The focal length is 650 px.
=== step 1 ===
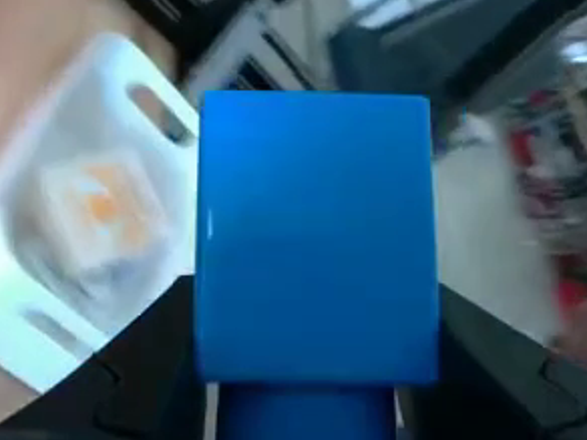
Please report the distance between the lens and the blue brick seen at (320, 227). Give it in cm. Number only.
8.3
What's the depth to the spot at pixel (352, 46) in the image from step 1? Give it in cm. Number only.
234.1
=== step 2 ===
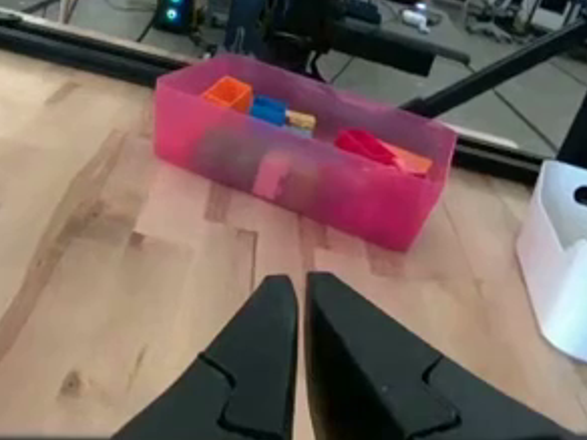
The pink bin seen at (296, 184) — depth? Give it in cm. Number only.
53.6
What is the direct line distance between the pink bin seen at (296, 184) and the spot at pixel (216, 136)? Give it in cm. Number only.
7.8
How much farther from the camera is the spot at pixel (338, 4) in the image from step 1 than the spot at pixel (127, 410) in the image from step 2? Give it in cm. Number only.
333.3
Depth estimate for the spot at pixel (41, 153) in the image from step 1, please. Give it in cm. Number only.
36.9
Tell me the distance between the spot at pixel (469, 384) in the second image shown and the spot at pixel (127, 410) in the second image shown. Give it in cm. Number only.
26.4
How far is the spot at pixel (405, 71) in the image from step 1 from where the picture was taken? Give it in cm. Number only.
255.7
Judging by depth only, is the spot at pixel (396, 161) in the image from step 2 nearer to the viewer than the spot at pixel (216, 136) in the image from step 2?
No.
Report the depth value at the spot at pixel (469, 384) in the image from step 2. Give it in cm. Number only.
7.0
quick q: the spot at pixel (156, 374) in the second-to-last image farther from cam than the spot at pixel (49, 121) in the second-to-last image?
No.
